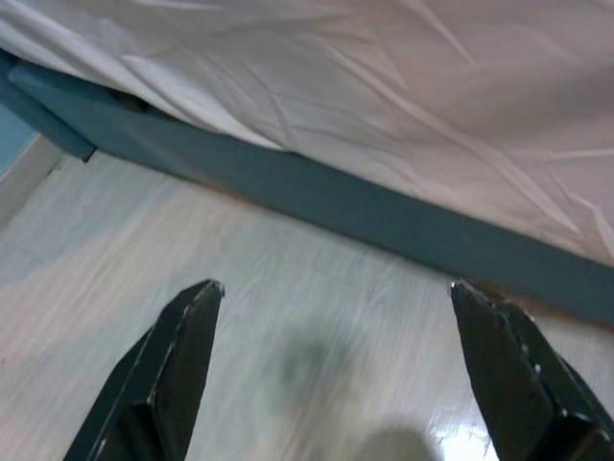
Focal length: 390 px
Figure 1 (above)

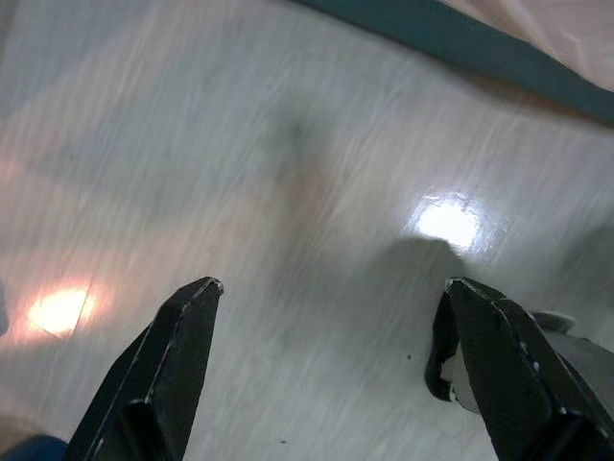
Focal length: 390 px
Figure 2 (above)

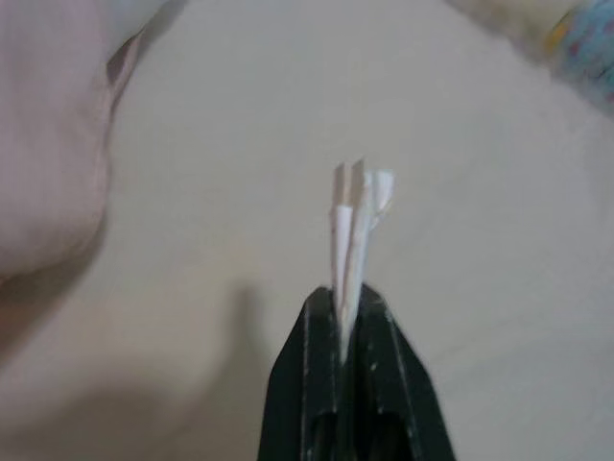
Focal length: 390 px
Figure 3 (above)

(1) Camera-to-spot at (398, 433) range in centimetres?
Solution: Around 6.5 centimetres.
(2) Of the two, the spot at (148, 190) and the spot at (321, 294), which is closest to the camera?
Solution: That's the spot at (321, 294).
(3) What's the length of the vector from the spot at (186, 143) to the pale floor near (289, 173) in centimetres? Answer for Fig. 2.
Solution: Straight line: 19.9 centimetres.
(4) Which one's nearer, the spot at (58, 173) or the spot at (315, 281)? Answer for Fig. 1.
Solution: The spot at (315, 281), I think.
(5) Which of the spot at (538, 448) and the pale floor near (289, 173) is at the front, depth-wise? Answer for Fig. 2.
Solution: Closer: the spot at (538, 448)
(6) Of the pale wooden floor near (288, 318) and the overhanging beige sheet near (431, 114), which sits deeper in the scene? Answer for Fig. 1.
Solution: The pale wooden floor is farther.
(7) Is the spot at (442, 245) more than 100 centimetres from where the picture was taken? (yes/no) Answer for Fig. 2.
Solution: No.
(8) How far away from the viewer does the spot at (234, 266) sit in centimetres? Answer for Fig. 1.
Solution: I'd estimate 60.3 centimetres.
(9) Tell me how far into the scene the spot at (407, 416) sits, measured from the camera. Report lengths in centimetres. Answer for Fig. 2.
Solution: Estimated at 63.5 centimetres.
